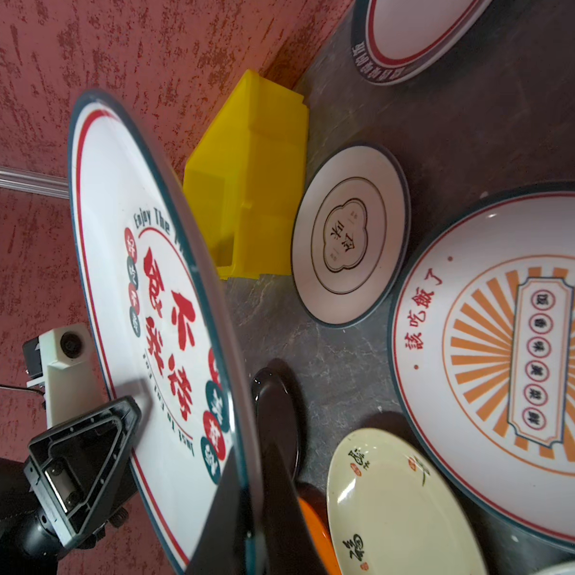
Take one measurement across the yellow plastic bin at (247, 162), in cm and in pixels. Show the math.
True span ≈ 23.9 cm
Edges: (238, 276), (251, 70)
Apparent span = √((251 − 238)² + (276 − 70)²) = 206 px
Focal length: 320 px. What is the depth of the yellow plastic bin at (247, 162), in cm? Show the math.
Depth = focal length × true span ÷ apparent span = 320 × 23.9 ÷ 206 = 37.1 cm
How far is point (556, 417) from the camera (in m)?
0.176
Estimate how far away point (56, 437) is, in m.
0.209
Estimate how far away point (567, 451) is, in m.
0.170
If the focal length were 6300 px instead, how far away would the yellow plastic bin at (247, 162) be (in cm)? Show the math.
Depth = focal length × true span ÷ apparent span = 6300 × 23.9 ÷ 206 = 730.9 cm
